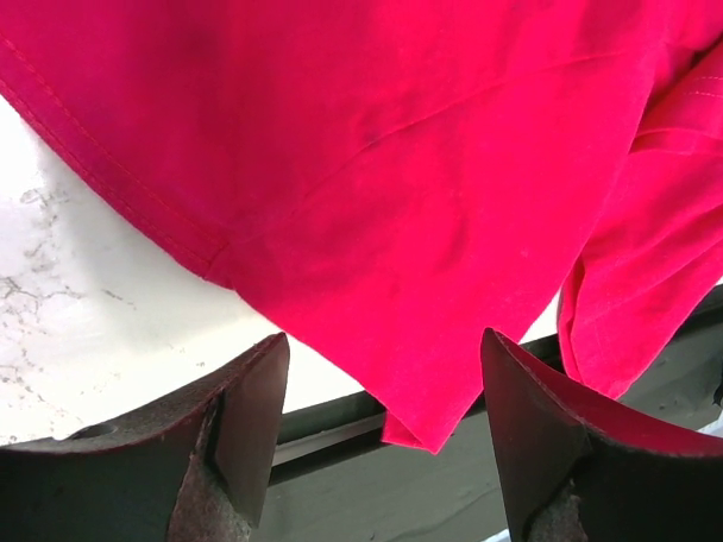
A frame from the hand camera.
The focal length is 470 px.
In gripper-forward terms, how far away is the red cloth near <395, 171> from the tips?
Approximately 5.0 centimetres.

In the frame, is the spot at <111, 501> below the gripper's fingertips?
Yes.

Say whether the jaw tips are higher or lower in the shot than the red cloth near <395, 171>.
In the shot, the jaw tips appear lower than the red cloth near <395, 171>.

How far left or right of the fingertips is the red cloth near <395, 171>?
It comes to 0.5 centimetres to the right.

